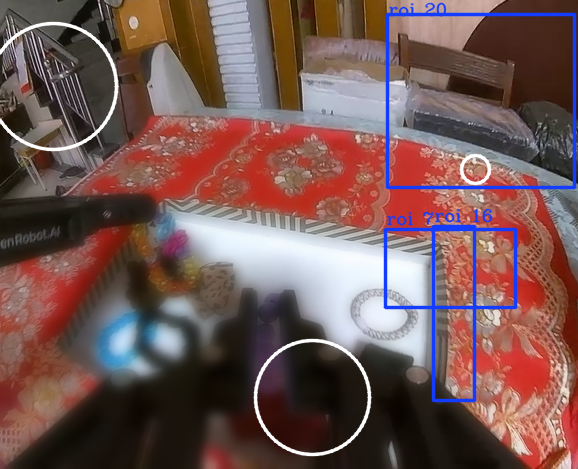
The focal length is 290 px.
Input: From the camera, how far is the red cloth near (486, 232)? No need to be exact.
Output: 0.32 m.
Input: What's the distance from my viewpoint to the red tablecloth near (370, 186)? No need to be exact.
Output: 0.39 m.
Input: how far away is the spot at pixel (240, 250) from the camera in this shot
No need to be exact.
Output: 0.32 m.
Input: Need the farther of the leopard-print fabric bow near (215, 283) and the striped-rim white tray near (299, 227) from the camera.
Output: The striped-rim white tray.
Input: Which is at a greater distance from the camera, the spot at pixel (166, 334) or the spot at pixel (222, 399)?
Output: The spot at pixel (166, 334).
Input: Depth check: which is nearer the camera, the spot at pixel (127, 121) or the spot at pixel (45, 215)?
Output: The spot at pixel (45, 215).
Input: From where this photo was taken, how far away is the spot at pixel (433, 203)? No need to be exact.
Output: 0.36 m.
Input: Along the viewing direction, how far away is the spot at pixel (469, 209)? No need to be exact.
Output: 0.35 m.
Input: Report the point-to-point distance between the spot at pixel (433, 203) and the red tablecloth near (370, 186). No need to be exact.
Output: 0.10 m.
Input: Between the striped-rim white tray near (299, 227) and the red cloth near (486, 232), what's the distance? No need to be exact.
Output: 0.25 m.
